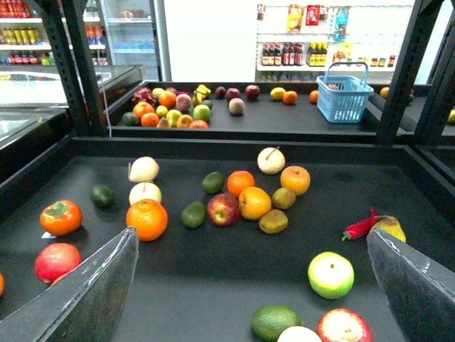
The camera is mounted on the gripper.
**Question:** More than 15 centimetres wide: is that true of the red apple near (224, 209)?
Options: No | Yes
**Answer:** No

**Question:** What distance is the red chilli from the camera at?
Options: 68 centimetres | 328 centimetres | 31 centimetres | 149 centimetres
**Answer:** 68 centimetres

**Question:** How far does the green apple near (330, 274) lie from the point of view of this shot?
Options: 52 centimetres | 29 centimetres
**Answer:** 52 centimetres

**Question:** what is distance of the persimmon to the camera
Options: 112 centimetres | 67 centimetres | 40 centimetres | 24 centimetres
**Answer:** 67 centimetres

